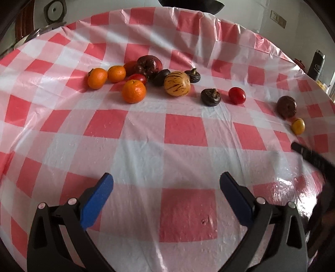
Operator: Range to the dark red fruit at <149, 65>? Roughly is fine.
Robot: 22 cm
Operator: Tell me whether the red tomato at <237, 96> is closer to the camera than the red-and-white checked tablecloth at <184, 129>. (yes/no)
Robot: no
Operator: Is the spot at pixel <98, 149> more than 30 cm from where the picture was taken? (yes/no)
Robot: no
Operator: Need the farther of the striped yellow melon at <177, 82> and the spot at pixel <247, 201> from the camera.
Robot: the striped yellow melon at <177, 82>
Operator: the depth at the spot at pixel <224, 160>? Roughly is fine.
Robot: 15 cm
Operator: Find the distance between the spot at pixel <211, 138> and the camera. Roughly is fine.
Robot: 17 cm
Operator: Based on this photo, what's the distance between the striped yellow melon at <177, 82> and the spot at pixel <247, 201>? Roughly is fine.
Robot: 18 cm
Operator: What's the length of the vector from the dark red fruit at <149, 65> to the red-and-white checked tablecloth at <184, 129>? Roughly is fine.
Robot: 15 cm
